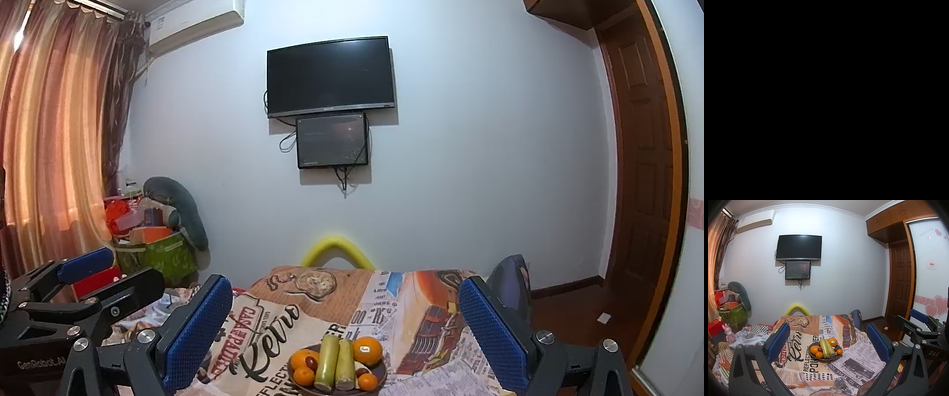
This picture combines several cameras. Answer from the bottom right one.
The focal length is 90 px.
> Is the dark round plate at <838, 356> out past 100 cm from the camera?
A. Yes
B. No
B
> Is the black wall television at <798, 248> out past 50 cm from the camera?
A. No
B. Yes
B
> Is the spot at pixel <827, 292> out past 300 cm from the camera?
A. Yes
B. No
B
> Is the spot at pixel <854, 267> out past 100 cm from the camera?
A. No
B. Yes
B
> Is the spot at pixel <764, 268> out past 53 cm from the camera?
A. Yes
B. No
A
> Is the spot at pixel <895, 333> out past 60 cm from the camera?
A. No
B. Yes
B
